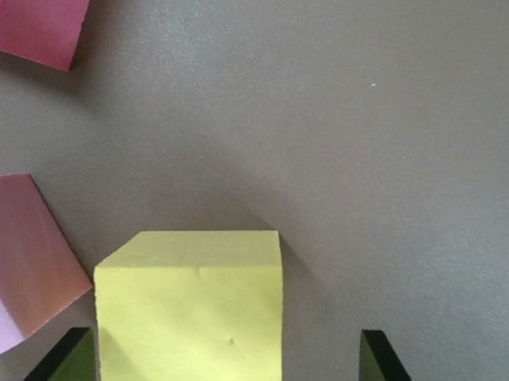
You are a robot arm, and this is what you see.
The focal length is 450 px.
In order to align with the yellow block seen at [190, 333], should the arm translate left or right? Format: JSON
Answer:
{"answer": "left"}
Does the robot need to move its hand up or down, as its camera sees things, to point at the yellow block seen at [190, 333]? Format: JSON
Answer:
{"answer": "up"}
